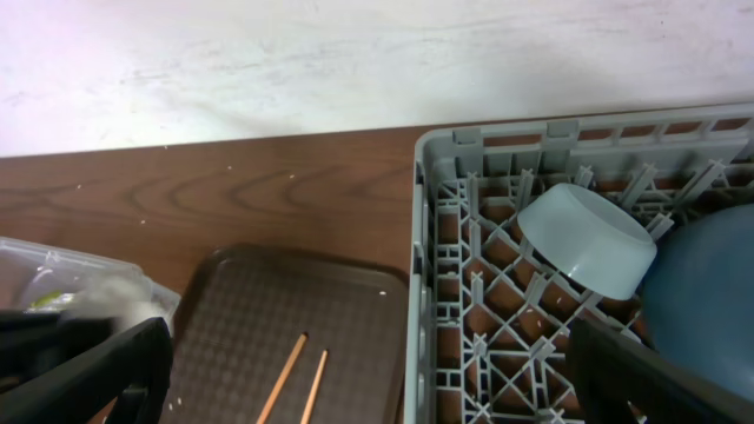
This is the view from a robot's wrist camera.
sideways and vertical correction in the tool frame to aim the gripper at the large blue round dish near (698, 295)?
Right: 249 mm, down: 110 mm.
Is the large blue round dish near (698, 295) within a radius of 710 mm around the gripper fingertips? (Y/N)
Y.
